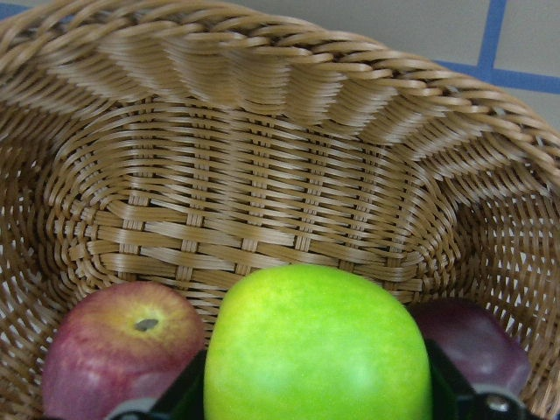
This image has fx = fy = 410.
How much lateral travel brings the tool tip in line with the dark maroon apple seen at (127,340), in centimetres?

8.2 cm left

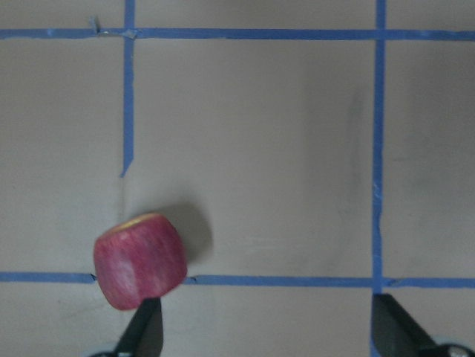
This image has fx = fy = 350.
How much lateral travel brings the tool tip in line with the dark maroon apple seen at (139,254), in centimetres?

9.3 cm left

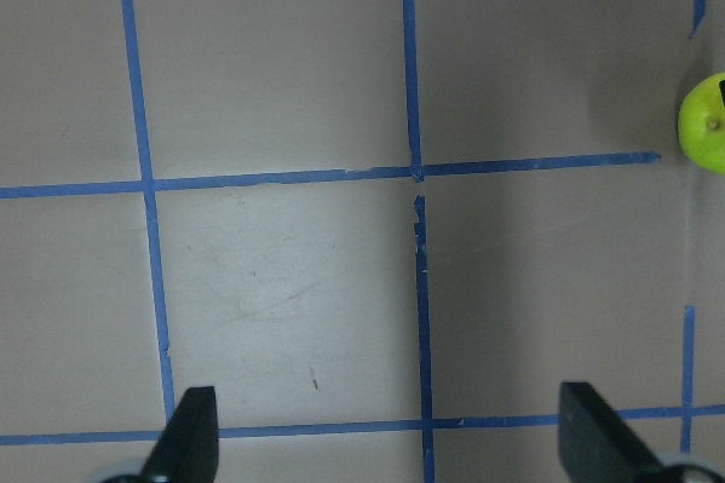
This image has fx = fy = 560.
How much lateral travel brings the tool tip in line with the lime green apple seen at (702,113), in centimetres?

27.2 cm right

